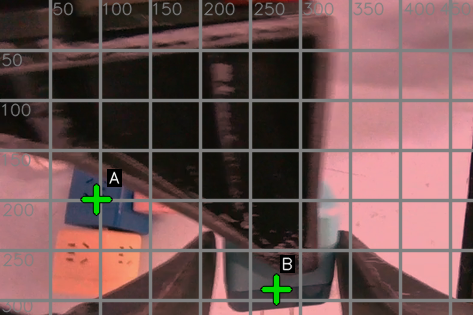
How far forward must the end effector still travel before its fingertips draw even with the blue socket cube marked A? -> 13.1 cm
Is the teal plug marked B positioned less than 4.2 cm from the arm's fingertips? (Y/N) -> Y
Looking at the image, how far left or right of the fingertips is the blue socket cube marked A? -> Left by 16.8 cm
